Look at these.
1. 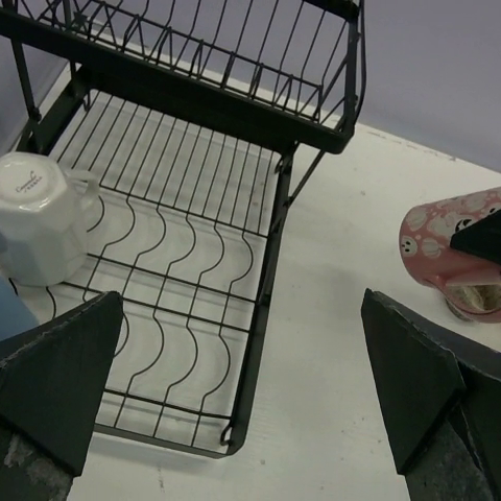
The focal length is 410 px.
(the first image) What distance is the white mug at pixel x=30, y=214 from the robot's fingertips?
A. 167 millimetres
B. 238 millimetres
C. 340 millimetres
B
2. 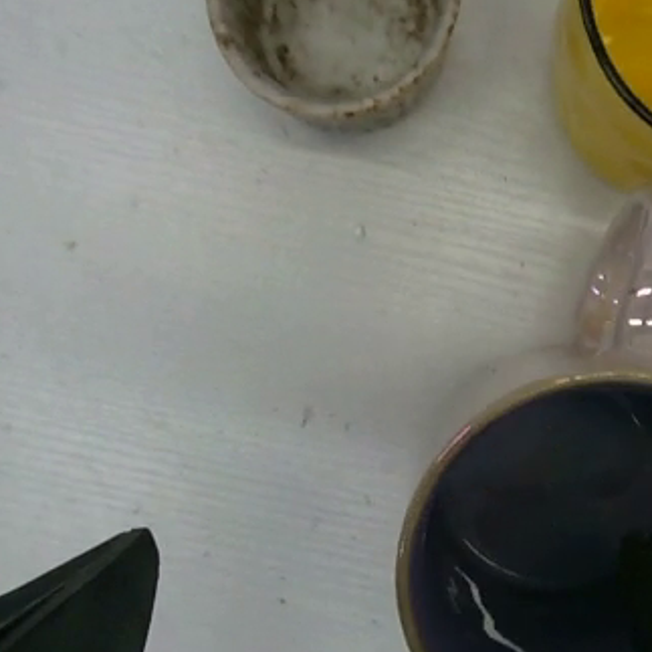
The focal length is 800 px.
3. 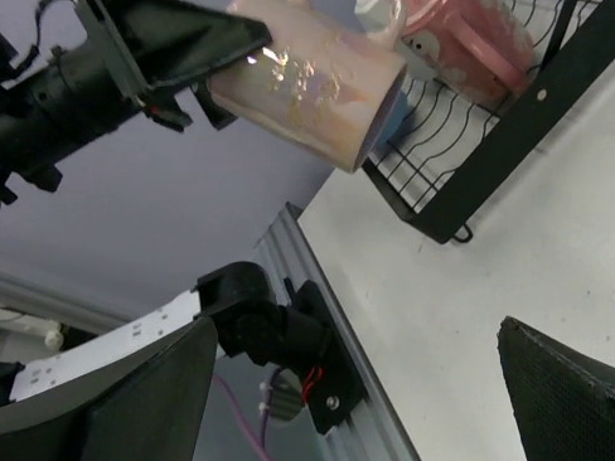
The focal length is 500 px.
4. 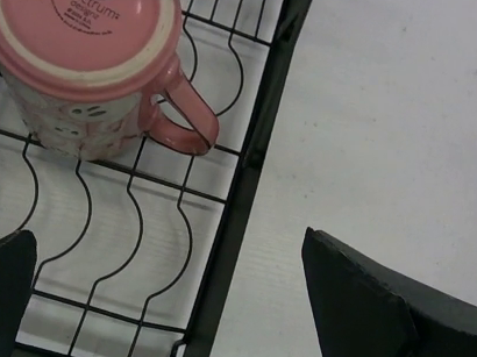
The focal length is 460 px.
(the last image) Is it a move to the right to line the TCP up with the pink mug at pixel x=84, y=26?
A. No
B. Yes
A
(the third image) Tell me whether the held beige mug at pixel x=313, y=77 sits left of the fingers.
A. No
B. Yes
B
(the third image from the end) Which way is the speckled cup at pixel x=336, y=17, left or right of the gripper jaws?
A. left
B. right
A
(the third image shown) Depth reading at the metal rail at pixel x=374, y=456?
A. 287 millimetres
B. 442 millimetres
B
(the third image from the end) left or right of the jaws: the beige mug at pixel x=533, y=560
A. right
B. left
A
